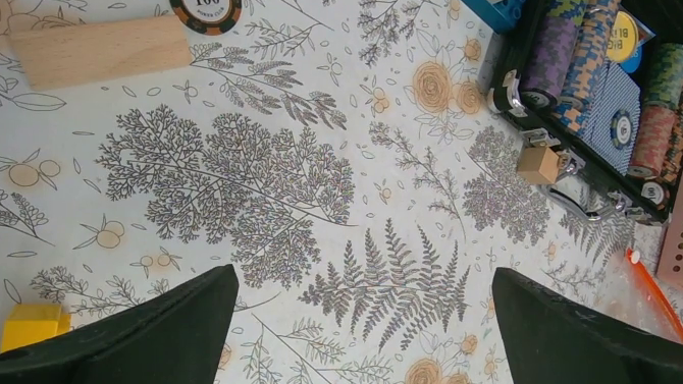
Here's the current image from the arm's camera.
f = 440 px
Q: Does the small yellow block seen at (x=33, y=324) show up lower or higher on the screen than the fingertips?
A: Lower.
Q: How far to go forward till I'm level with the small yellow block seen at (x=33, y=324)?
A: 0.8cm.
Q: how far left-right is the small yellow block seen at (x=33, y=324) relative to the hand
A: Left 14.9cm.
